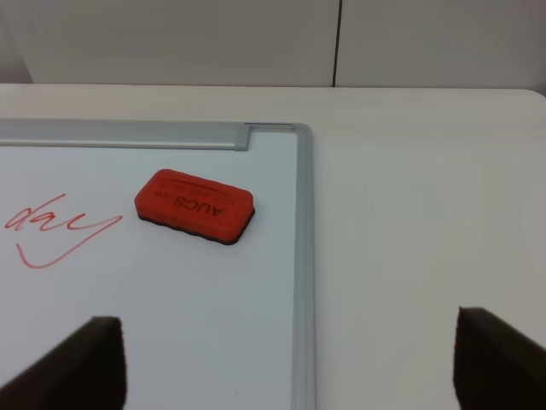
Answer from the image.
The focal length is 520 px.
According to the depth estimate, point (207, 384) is 363 mm from the camera.
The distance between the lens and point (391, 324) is 405 mm.
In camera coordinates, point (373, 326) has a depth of 403 mm.
